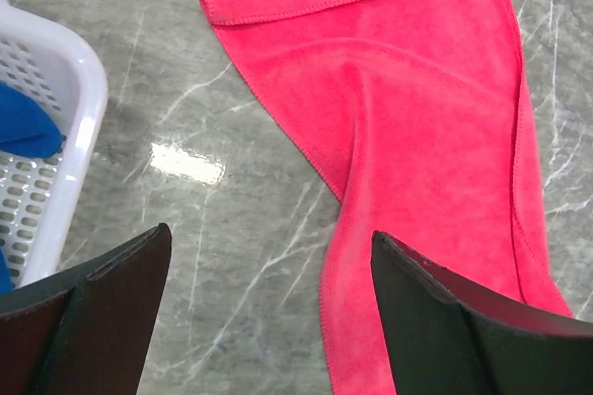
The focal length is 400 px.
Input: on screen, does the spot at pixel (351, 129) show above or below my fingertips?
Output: Above.
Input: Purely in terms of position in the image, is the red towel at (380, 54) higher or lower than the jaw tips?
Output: Higher.
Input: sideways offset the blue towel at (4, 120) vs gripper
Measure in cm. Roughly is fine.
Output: 19 cm left.
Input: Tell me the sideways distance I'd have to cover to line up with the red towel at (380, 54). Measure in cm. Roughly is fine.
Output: 9 cm right.
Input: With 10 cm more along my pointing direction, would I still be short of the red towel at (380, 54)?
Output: Yes.
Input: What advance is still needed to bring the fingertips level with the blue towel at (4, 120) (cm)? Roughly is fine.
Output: About 12 cm.
